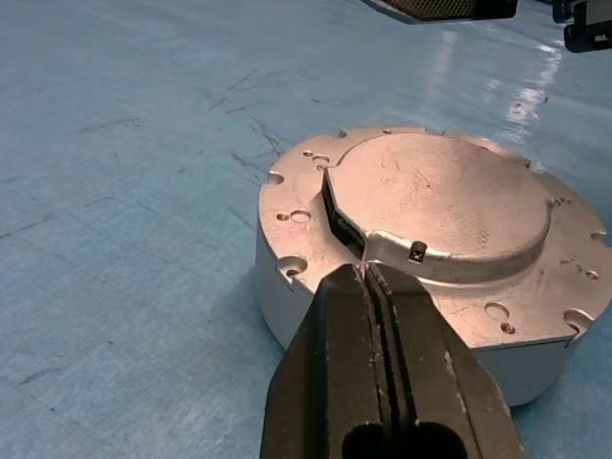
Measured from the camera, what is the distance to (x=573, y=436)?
124 millimetres

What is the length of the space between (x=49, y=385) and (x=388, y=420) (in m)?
0.09

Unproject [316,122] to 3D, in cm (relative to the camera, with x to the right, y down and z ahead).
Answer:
(0.6, -5.6, 26.4)

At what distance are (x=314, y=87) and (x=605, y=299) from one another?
0.23 m

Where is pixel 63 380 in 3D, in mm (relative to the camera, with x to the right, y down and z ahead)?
(-58, 36, 119)

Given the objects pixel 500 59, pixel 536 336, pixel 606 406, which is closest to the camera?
pixel 536 336

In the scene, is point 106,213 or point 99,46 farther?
point 99,46

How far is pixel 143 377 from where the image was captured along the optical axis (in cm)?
12.3

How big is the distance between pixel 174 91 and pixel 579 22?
195mm

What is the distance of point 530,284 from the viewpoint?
12.2cm

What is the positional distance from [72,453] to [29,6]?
0.35 m

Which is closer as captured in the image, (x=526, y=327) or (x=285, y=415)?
(x=285, y=415)

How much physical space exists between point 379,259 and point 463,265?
20 millimetres

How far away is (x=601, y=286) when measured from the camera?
0.12 m

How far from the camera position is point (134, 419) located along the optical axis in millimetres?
113

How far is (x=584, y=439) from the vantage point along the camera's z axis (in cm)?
12.4

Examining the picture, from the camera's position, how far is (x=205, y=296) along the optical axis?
0.15 meters

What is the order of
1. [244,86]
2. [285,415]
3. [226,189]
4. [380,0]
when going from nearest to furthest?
[285,415], [380,0], [226,189], [244,86]

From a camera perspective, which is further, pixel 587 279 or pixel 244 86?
pixel 244 86

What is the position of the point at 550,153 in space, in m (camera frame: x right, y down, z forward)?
(0.138, -0.043, 0.275)

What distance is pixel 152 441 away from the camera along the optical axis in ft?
0.36

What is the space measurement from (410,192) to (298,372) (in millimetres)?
82

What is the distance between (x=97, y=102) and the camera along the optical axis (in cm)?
24.6
